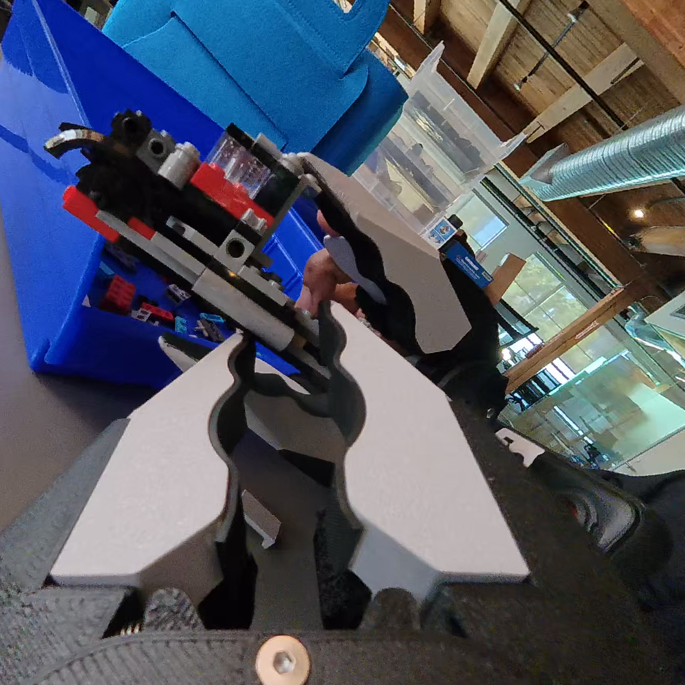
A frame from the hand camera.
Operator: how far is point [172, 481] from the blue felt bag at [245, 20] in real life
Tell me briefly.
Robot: Somewhere around 21.9 inches.
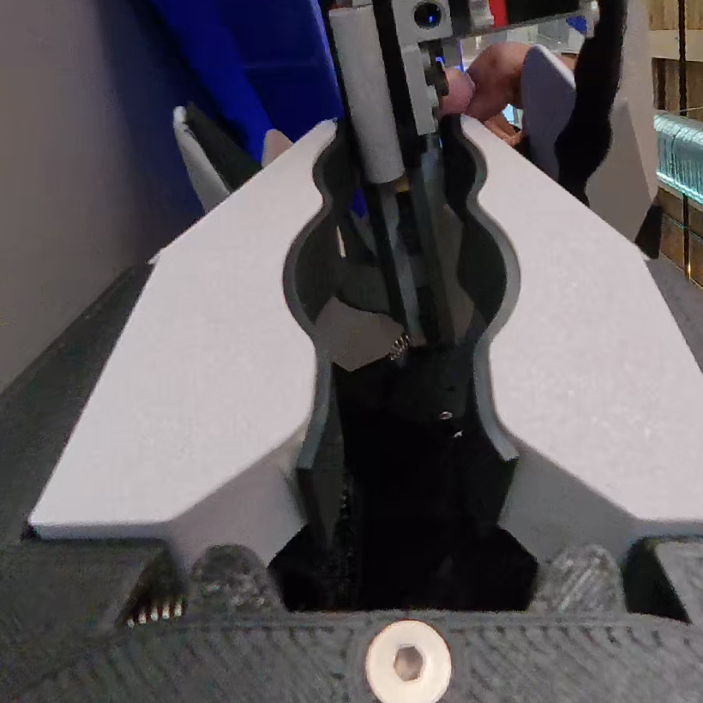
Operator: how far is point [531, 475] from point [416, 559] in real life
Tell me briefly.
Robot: Somewhere around 5.9 inches.
